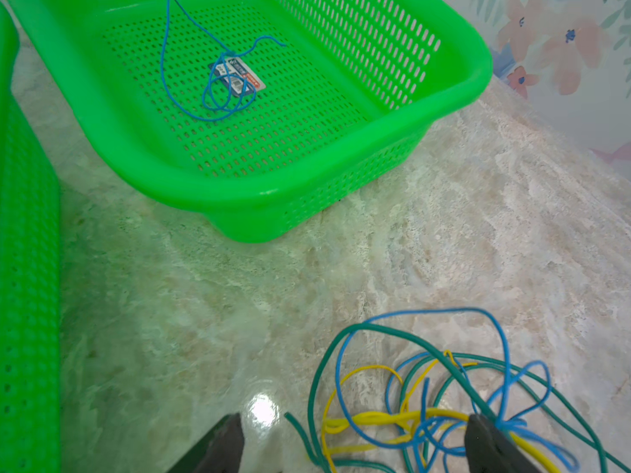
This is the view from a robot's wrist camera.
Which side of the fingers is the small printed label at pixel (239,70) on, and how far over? Left 4.8in
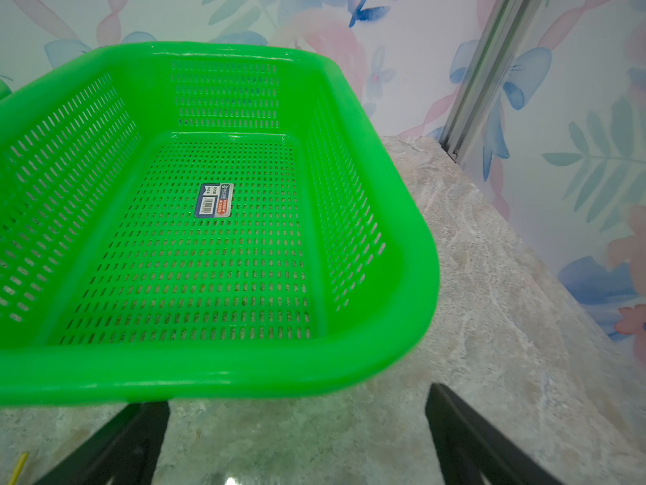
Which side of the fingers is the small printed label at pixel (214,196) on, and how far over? Left 3.8in
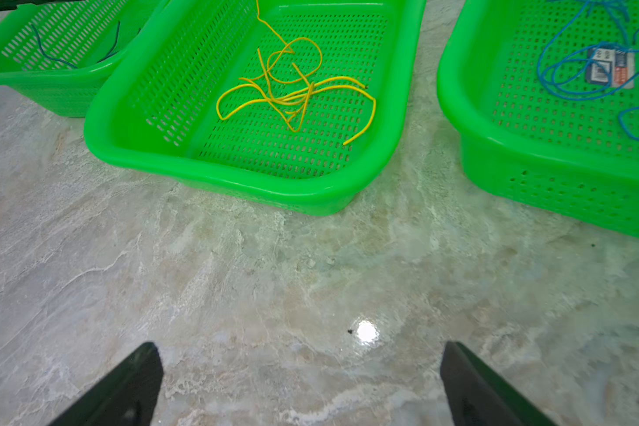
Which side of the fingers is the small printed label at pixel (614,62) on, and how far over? Right 12.1in
